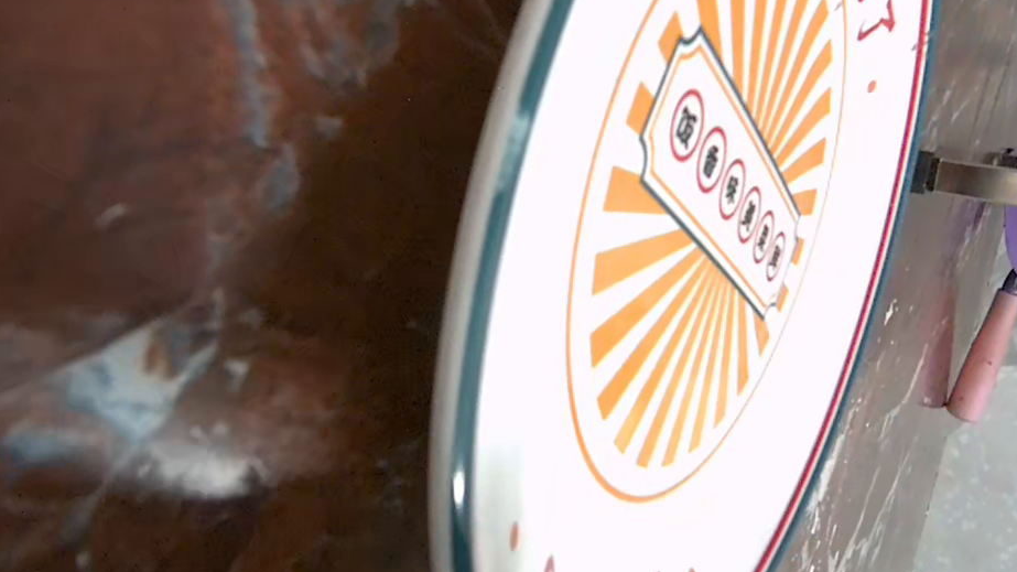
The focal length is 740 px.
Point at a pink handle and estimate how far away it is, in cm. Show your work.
Location: (991, 346)
Edges: (959, 419), (1016, 288)
Apparent size = √((1016 − 959)² + (419 − 288)²) = 143 px
Real size ≈ 10.5 cm
Distance from the camera = focal length × real size ÷ apparent size = 740 × 10.5 ÷ 143 = 54.3 cm
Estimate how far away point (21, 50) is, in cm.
5.4
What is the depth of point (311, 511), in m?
0.086
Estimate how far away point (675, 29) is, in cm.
11.4
